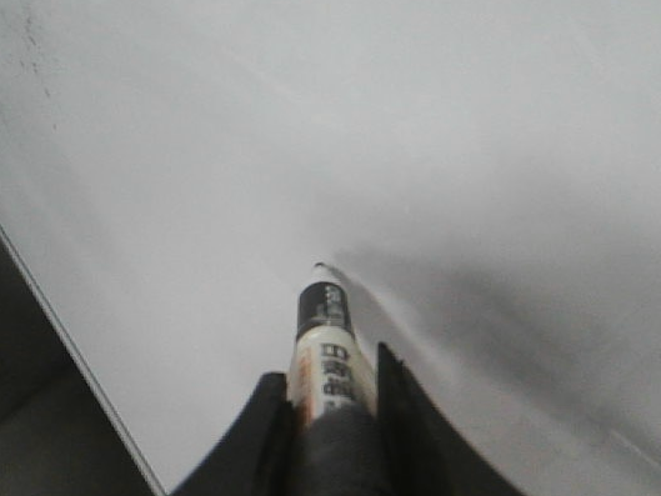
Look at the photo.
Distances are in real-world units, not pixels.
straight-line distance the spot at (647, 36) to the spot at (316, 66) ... 92 millimetres
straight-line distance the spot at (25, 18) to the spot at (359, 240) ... 271 millimetres
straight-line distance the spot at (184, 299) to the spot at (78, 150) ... 121 millimetres
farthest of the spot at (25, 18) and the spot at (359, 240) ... the spot at (25, 18)
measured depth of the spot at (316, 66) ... 185 millimetres
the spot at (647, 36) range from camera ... 121 millimetres
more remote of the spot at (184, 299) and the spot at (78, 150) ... the spot at (78, 150)
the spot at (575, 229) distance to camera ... 145 millimetres
